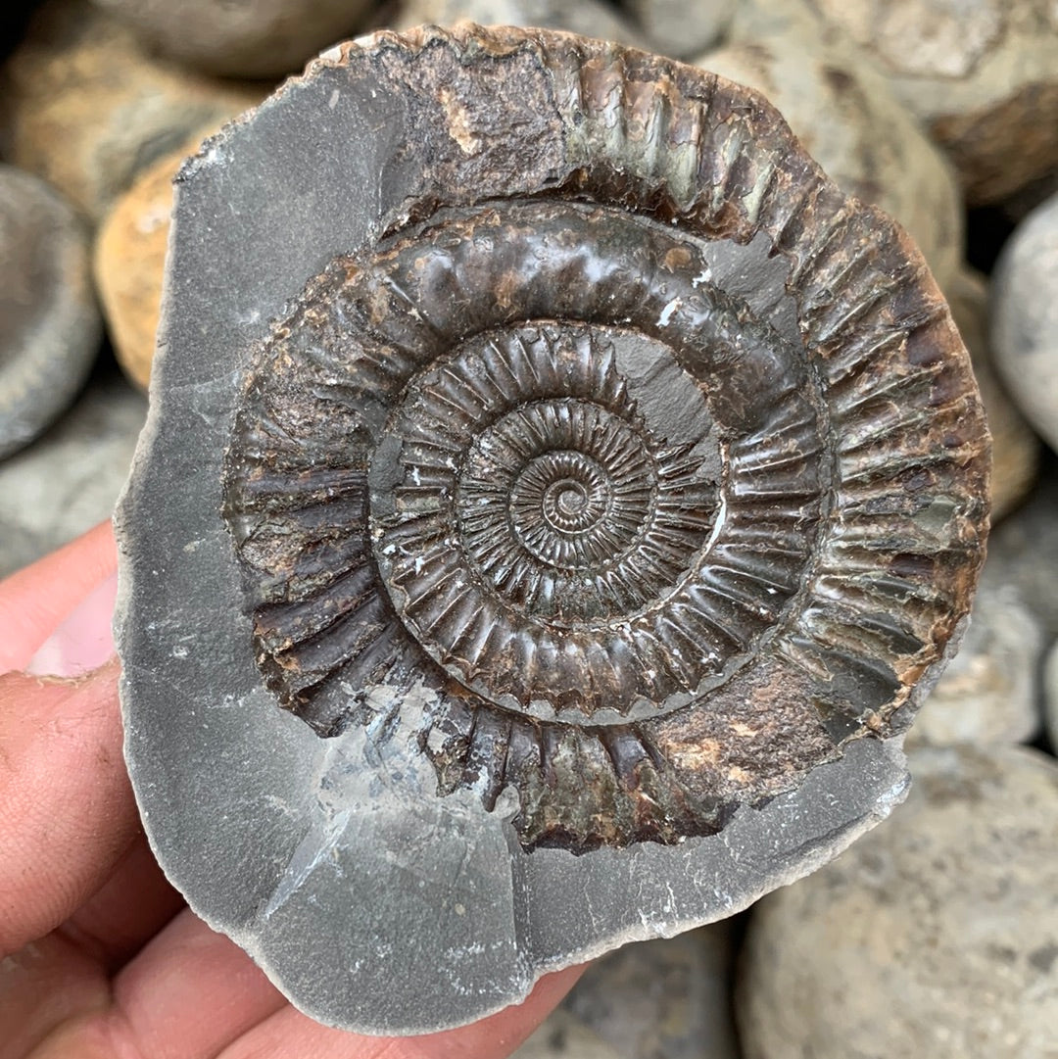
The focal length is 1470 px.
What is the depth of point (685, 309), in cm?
14.7
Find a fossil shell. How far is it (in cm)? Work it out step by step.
Location: (527, 515)
Edge pixels: (402, 1028), (647, 56)
Apparent span = √((647 - 402)² + (1028 - 56)²) = 1002 px
Physical span ≈ 10.3 cm
Distance from the camera = focal length × physical span / apparent span = 1470 × 10.3 / 1002 = 15.1 cm
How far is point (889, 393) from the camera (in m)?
0.15
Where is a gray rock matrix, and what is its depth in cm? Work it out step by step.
Location: (354, 794)
Edge pixels: (183, 171), (495, 1009)
Apparent span = √((495 - 183)² + (1009 - 171)²) = 894 px
Physical span ≈ 9.2 cm
Distance from the camera = focal length × physical span / apparent span = 1470 × 9.2 / 894 = 15.1 cm
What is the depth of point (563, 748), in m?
0.15
